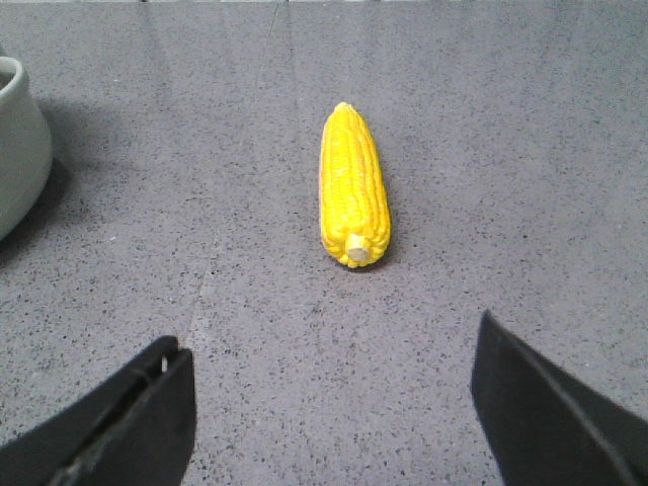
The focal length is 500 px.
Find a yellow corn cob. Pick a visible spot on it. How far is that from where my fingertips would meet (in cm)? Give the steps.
Where the fingertips would meet: at (333, 368), depth ≈ 11.7 cm
Yellow corn cob: at (354, 212), depth ≈ 33.9 cm
Forward = object depth − fingertip depth = 33.9 − 11.7 = 22.2 cm
Right of the fingertips ≈ 2.0 cm
Down from the fingertips ≈ -4.5 cm
Straight-line distance = √(forward² + right² + down²) = √(22.2² + 2.0² + (-4.5)²) = 22.7 cm
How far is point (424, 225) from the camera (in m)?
0.393
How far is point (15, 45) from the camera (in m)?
0.614
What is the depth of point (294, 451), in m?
0.279
